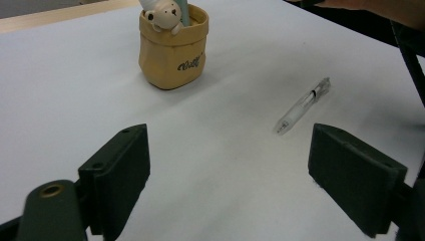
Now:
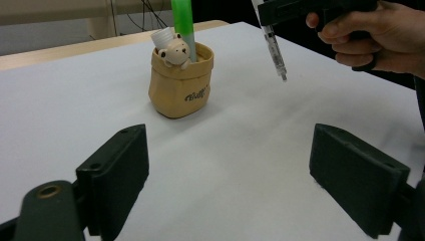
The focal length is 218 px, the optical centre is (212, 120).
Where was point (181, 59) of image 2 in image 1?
[172, 23]
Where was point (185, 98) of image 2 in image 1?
[178, 68]
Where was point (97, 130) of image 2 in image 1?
[84, 103]
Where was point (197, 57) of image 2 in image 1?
[191, 21]
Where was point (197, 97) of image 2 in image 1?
[192, 67]
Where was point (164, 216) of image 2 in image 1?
[157, 193]
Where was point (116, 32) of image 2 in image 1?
out of view
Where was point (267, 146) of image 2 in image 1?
[266, 118]
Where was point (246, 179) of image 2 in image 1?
[243, 153]
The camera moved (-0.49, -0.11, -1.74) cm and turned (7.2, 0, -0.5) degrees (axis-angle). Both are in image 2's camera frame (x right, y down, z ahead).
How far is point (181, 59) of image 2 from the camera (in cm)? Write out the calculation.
In image 1: (172, 23)
Lens distortion: small
Without the rotation = (172, 23) rotated by (-7.2, 0, 0.5) degrees = (175, 54)
Shift in x = 175 − 181 = -6 px, too small to triangulate
Depth ≈ 23.3 cm
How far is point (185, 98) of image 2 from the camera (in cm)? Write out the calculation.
In image 1: (178, 68)
Lens distortion: small
Without the rotation = (178, 68) rotated by (-7.2, 0, 0.5) degrees = (179, 96)
Shift in x = 179 − 185 = -6 px, too small to triangulate
Depth ≈ 27.3 cm
